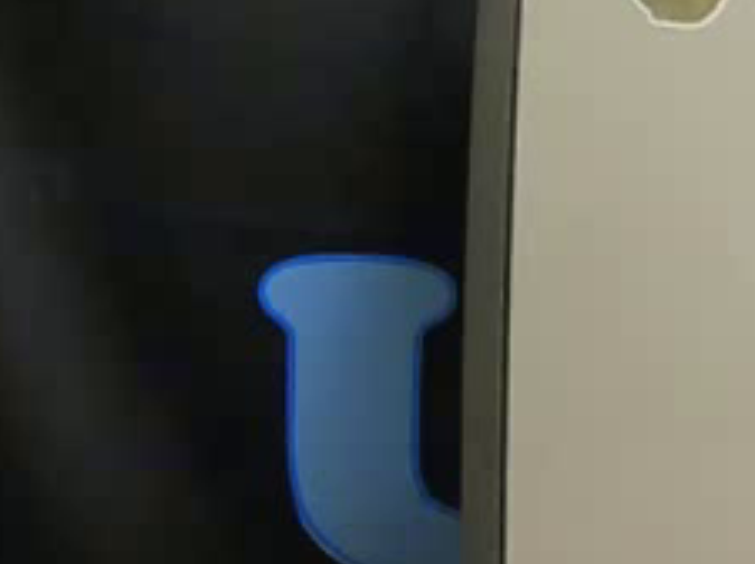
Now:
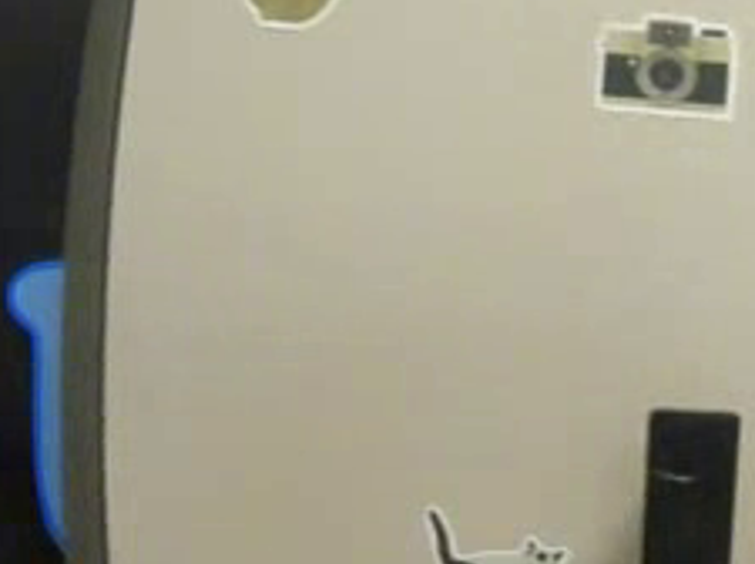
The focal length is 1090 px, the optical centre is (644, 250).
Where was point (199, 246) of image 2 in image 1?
[604, 232]
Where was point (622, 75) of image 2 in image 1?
out of view
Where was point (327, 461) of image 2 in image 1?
[731, 429]
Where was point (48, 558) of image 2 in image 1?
[305, 552]
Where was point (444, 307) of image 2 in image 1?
out of view
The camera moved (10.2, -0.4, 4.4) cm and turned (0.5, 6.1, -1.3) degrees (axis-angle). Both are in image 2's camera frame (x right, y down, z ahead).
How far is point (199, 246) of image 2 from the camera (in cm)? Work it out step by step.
In image 1: (604, 232)
Lens distortion: too large to triangulate
Depth by eye: about 37.5 cm
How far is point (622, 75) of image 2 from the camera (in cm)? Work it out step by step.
In image 1: out of view, so can't triangulate
Depth by eye: about 38.5 cm
